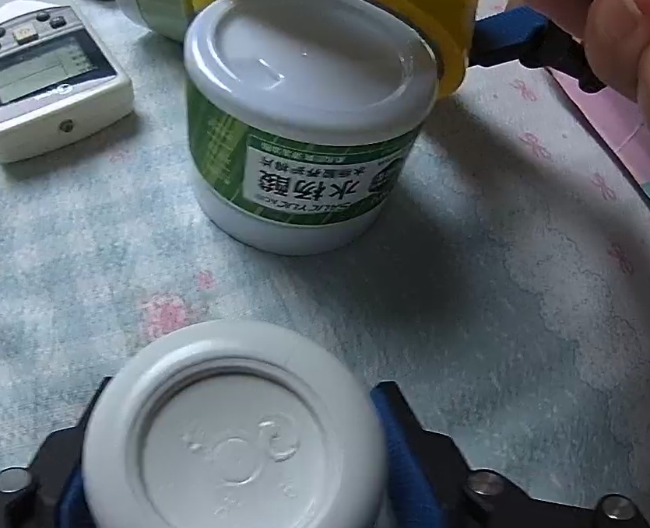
Depth-wise, which is further back, the spot at (281, 211) or the spot at (38, 61)?
spot at (38, 61)
How far away from the viewer does the spot at (366, 483) sit (centimetres)?
8.3
In this picture, how far from the camera is the spot at (202, 156) (centimetres)?
12.8
Which is closer to the camera if you compare the spot at (409, 375) and the spot at (60, 497)?
spot at (60, 497)
How far is the spot at (61, 287) from me, looking through this camera (centimetres)?
12.7
how far away is the spot at (366, 483) from the spot at (38, 61)
Answer in centimetres.
18.4
